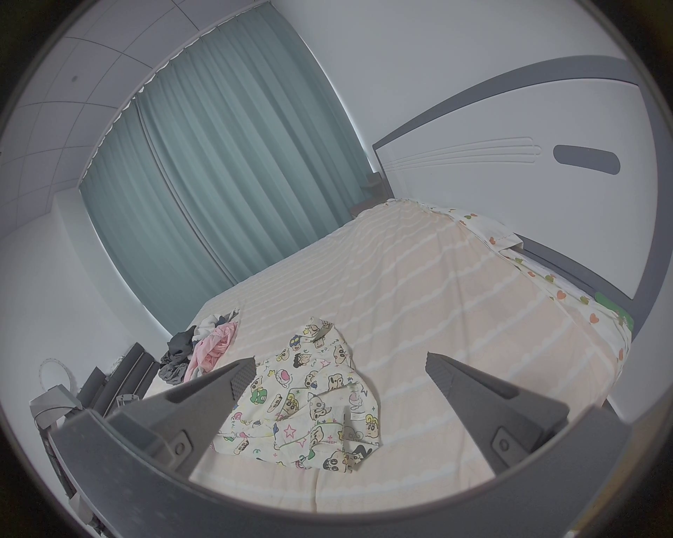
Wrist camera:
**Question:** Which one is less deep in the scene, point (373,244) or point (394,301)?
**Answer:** point (394,301)

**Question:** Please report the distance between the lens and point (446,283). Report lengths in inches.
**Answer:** 14.6

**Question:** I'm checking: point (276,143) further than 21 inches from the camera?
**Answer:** Yes

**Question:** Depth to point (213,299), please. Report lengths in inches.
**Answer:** 60.2

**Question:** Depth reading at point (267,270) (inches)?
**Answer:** 55.6

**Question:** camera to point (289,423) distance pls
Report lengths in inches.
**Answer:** 11.6

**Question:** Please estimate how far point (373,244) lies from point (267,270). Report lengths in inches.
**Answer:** 39.7

